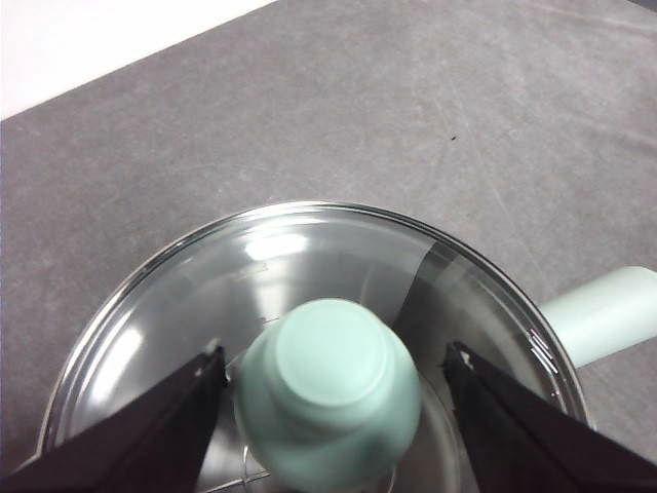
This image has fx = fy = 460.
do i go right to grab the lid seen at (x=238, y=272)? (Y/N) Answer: N
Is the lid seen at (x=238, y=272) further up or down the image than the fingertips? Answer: up
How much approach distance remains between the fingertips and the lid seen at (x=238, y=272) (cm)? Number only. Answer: 5.3
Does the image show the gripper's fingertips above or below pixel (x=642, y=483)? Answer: above
